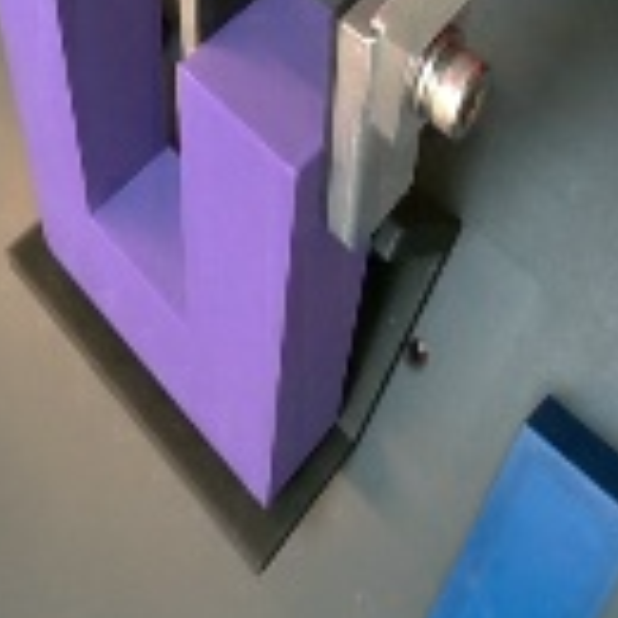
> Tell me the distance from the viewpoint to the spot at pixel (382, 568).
22.8 cm
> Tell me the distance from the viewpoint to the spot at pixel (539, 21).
19.7 cm
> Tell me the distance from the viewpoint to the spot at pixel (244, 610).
25.3 cm
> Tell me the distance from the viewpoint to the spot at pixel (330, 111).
12.9 cm
